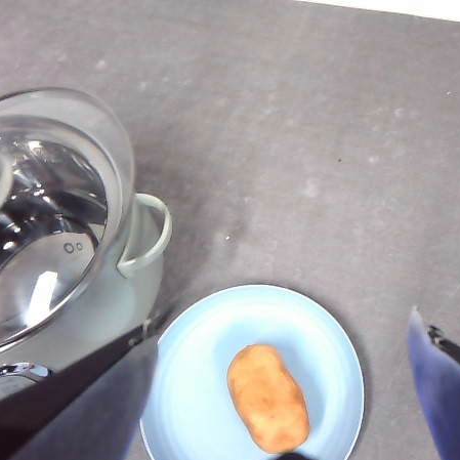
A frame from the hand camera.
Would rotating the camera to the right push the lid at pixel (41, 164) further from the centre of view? yes
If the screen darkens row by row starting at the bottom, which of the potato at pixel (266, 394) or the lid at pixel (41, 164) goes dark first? the potato
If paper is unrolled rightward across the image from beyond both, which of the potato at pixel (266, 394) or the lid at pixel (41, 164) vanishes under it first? the lid
